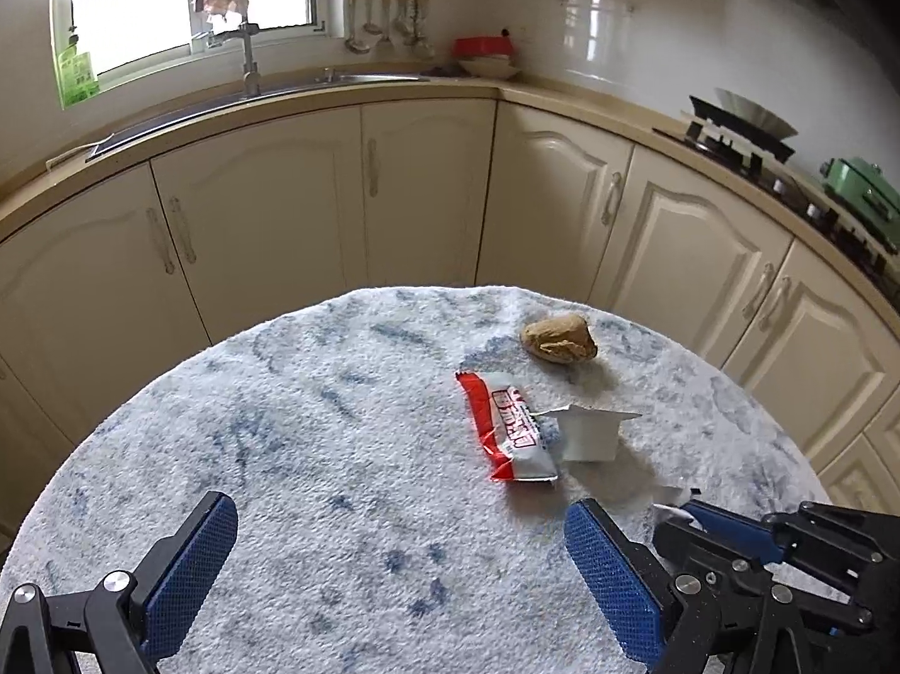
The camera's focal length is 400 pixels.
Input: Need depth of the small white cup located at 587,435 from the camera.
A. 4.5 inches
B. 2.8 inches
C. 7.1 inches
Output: C
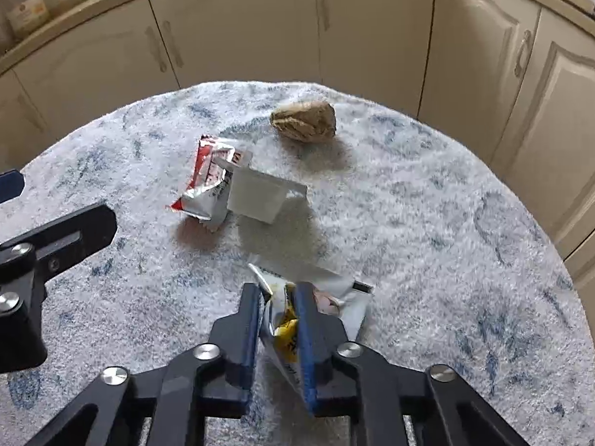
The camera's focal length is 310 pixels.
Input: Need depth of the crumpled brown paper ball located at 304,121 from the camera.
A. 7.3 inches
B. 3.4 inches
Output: A
